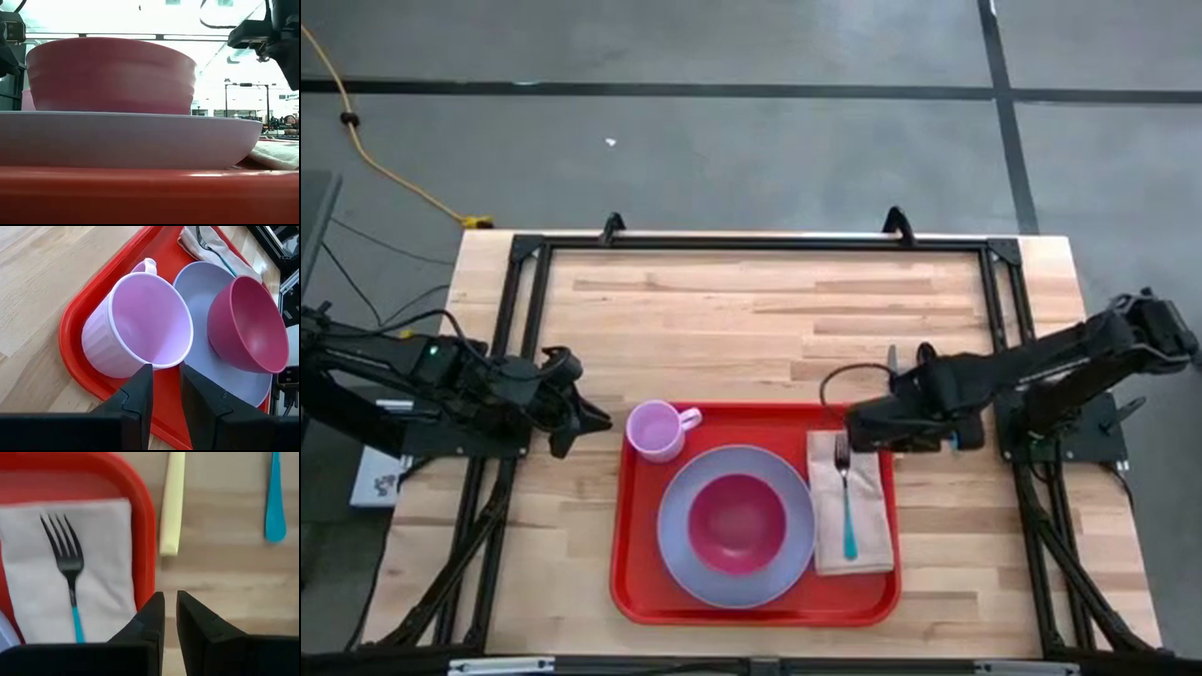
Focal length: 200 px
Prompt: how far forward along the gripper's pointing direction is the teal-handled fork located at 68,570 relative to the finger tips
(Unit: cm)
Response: The approach depth from the fingertips to the teal-handled fork located at 68,570 is about 8.3cm.

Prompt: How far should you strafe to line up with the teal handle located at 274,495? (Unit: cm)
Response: The horizontal offset in the image from the tool tip to the teal handle located at 274,495 is 10.7cm right.

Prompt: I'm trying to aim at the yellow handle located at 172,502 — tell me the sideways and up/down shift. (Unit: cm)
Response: Getting the TCP in line with the yellow handle located at 172,502 takes 0.9cm right and 4.5cm up.

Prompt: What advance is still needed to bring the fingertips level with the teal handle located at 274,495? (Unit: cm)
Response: In the pointing direction, the distance still to close between the jaws and the teal handle located at 274,495 is 10.4cm.

